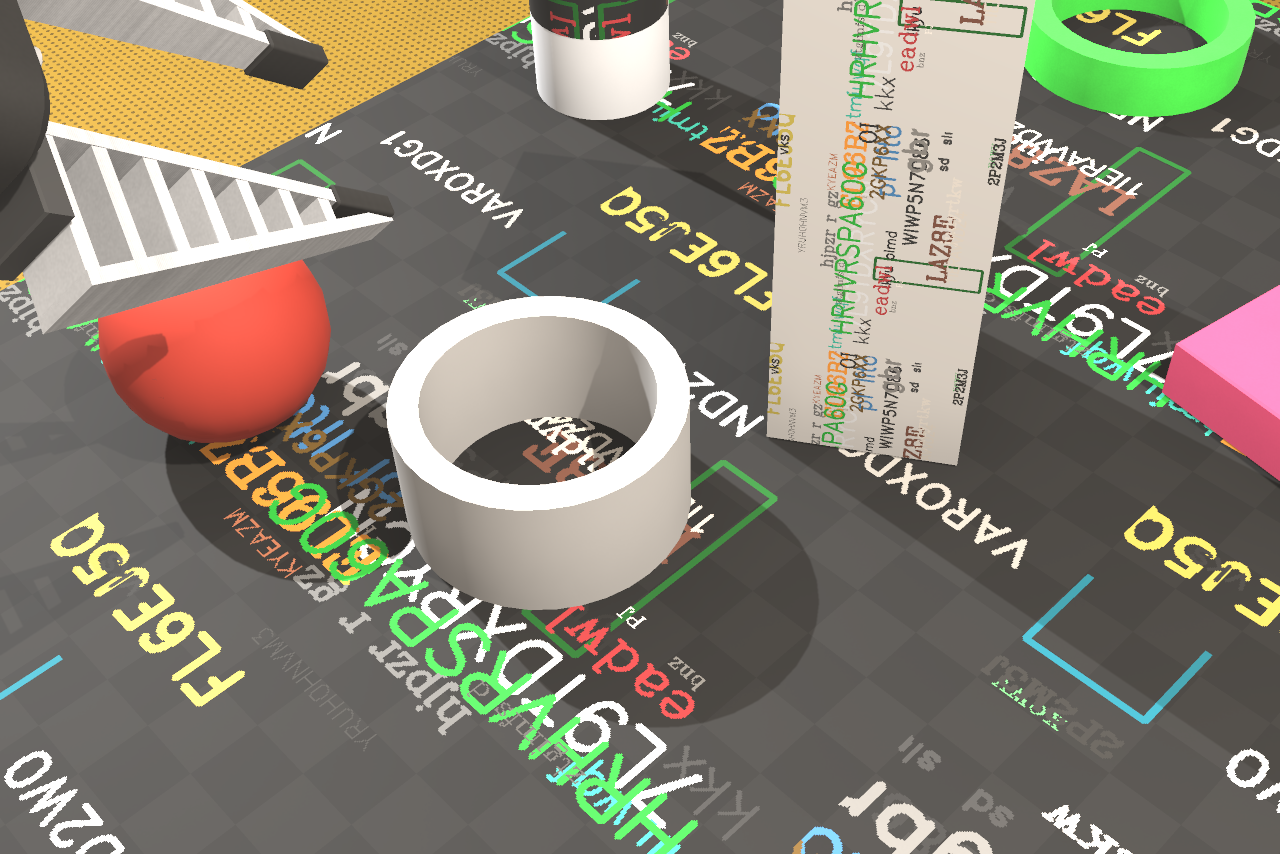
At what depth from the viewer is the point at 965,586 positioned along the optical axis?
0.496 m

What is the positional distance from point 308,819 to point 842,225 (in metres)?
0.234

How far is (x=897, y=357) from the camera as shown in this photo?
0.502m

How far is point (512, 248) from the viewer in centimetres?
62.1

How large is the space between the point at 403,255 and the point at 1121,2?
1.182 ft

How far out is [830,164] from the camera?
45.5 cm

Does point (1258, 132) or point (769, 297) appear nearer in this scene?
point (769, 297)

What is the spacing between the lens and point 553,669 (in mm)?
478

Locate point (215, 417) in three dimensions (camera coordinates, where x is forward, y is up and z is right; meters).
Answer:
(0.514, 0.003, -0.140)

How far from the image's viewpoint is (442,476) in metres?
0.471

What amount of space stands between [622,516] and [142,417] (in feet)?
0.567

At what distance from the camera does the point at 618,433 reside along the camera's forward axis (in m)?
0.548

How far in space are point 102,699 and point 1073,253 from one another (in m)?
0.389

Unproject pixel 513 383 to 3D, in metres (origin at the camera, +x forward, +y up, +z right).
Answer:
(0.539, 0.015, -0.044)

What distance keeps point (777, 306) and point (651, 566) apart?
93mm

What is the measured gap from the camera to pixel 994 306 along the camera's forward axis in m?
0.588

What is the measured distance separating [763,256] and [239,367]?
0.700ft

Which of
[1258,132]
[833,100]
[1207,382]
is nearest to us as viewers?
[833,100]

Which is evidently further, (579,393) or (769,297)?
(769,297)

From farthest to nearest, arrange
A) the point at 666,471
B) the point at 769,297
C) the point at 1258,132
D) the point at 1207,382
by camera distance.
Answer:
the point at 1258,132 > the point at 769,297 > the point at 1207,382 > the point at 666,471

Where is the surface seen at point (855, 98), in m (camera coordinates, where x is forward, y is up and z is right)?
(0.437, 0.092, 0.060)

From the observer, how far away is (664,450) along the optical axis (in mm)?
475

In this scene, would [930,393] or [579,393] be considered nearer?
[930,393]
